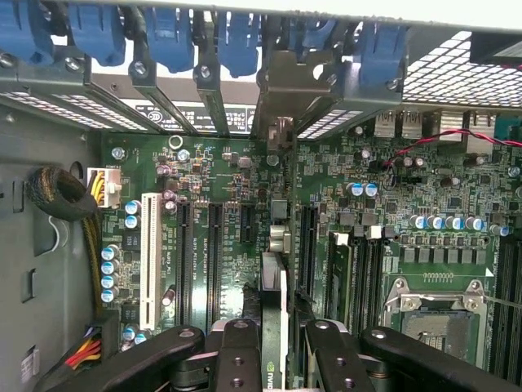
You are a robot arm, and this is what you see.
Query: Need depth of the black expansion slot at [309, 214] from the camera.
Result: ~21.2 centimeters
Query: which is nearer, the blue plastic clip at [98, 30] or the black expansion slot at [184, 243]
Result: the blue plastic clip
